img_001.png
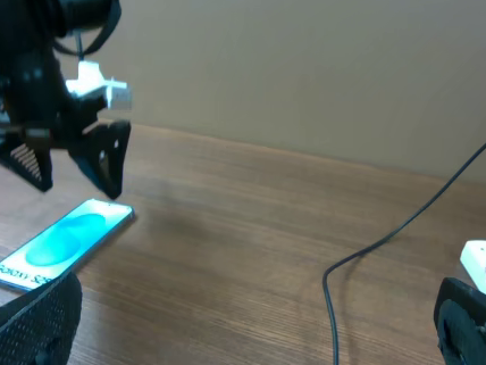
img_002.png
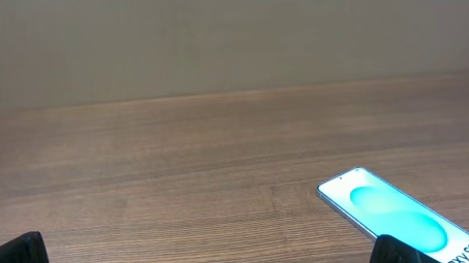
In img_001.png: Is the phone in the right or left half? left
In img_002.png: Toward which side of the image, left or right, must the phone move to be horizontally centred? left
